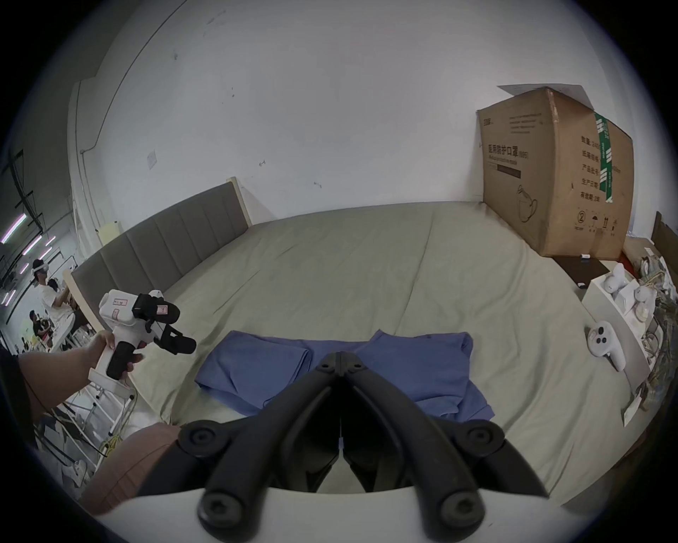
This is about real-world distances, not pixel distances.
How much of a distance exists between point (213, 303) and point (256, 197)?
0.937 m

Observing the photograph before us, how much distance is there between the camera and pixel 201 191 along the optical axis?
1.316 metres

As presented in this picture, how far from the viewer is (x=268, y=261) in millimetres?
698

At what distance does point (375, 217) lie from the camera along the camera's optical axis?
2.820ft

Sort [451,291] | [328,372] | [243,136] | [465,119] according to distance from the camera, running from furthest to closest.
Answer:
[243,136] → [465,119] → [451,291] → [328,372]

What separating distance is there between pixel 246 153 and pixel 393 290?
125.5 centimetres

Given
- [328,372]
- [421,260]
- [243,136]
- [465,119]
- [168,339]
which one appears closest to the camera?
[328,372]

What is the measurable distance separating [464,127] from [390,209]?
1.978 ft

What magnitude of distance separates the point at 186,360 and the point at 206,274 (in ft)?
1.598

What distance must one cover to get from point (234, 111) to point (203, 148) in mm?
410

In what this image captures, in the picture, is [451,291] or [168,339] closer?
[168,339]

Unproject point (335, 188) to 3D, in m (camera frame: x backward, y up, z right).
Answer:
(-1.077, 0.470, -0.018)

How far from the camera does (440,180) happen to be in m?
0.892

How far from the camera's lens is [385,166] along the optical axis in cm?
93.7

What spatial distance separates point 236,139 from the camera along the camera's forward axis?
101.8 cm

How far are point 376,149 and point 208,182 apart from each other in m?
1.266

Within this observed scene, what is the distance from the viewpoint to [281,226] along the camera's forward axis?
1.074 metres

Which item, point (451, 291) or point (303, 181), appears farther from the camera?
point (303, 181)

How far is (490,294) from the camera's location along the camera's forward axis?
1.122 feet

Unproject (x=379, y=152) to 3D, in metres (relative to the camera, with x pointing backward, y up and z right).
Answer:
(-0.901, 0.614, 0.210)

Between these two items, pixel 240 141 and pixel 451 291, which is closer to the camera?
pixel 451 291

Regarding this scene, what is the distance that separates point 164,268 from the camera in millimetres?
728

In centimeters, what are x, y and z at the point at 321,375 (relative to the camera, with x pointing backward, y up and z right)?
(-8.3, -4.7, -0.8)
